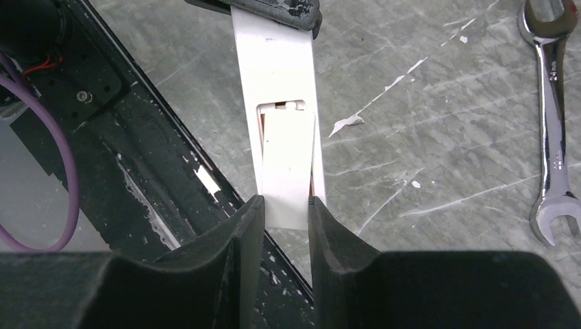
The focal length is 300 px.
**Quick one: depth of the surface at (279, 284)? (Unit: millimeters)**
272 millimeters

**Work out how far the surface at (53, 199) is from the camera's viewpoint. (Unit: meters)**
0.283 meters

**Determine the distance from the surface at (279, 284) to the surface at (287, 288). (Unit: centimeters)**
0.8 centimeters

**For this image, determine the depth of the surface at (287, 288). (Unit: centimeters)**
27.1 centimeters

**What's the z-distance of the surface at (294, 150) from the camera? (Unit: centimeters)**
14.4 centimeters

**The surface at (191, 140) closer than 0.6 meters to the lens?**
yes

